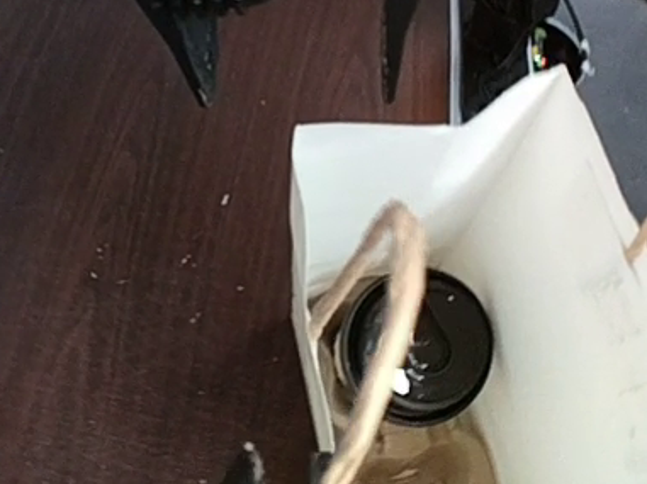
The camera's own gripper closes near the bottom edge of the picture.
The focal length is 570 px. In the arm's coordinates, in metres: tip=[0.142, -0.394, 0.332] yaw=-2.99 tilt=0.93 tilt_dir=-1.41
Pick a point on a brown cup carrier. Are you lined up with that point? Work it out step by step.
Brown cup carrier: at (408, 472)
Spot straight below the gripper: (292, 473)
Gap right in the picture: about 0.081 m
Gap up in the picture: about -0.002 m
Picture right, in the arm's axes = (cos(yaw), sin(yaw)) = (cos(-2.99), sin(-2.99)) = (-0.989, -0.151)
Picture up, in the arm's axes = (-sin(yaw), cos(yaw)) = (0.151, -0.989)
Move = gap right * picture right + gap up * picture up = 0.081 * (-0.989, -0.151) + (-0.002) * (0.151, -0.989) = (-0.080, -0.010) m
Target = tip + move = (0.142, -0.394) + (-0.080, -0.010) = (0.062, -0.404) m
Length of the move = sqrt((-0.080)^2 + (-0.010)^2) = 0.081 m
Lined up (within 0.02 m)? 0.081 >= 0.02, so no
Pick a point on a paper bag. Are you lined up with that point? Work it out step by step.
Paper bag: at (581, 416)
Spot straight below the gripper: (292, 473)
Gap right in the picture: about 0.125 m
Gap up in the picture: about 0.015 m
Picture right, in the arm's axes = (cos(yaw), sin(yaw)) = (cos(-2.99), sin(-2.99)) = (-0.989, -0.151)
Picture up, in the arm's axes = (-sin(yaw), cos(yaw)) = (0.151, -0.989)
Move = gap right * picture right + gap up * picture up = 0.125 * (-0.989, -0.151) + 0.015 * (0.151, -0.989) = (-0.121, -0.034) m
Target = tip + move = (0.142, -0.394) + (-0.121, -0.034) = (0.021, -0.428) m
Length of the move = sqrt((-0.121)^2 + (-0.034)^2) = 0.126 m
Lined up (within 0.02 m)? 0.126 >= 0.02, so no
